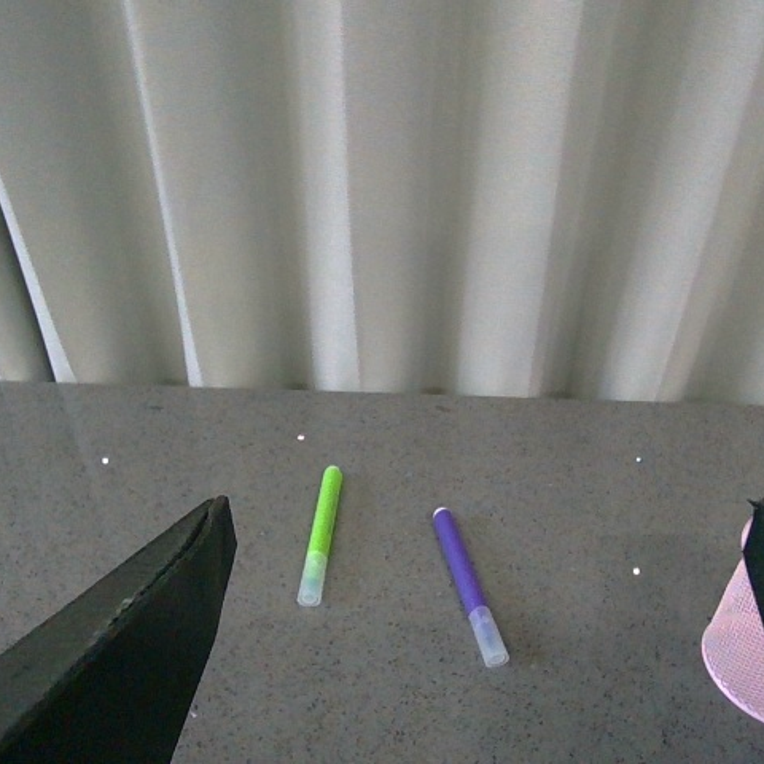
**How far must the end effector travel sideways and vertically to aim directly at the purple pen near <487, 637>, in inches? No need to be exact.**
right: 1, down: 11

